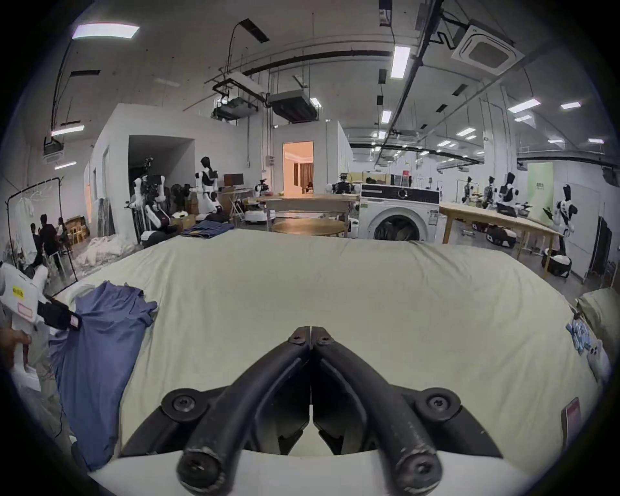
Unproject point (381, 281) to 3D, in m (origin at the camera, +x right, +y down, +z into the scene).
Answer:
(0.200, 0.092, 0.486)

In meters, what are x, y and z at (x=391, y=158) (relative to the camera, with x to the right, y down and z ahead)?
(3.567, -3.942, 6.945)

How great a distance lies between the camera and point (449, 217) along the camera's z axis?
3.514 ft

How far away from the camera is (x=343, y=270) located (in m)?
0.56

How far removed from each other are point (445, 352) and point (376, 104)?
9.83 m

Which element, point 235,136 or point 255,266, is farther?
point 235,136

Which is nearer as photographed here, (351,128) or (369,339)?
(369,339)

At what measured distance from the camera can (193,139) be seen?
12.045 feet

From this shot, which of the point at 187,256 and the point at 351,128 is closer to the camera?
the point at 187,256

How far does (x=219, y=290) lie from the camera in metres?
0.44

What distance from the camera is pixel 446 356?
0.22m

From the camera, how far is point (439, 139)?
6195mm

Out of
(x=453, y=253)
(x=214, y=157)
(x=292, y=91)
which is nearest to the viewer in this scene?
(x=453, y=253)

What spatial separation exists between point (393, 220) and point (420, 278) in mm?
816

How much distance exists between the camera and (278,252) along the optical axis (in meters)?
0.71

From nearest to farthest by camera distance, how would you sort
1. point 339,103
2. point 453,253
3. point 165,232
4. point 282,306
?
1. point 282,306
2. point 453,253
3. point 165,232
4. point 339,103

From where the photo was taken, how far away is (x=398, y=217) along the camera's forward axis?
3.847 feet

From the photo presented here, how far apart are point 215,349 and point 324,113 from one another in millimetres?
9913

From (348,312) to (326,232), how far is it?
122.5cm

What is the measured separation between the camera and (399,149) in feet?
21.76

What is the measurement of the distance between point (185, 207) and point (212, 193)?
1.37 meters

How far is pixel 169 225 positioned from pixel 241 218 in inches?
78.91

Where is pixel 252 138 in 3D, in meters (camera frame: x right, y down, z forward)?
(-1.925, -3.683, 5.286)
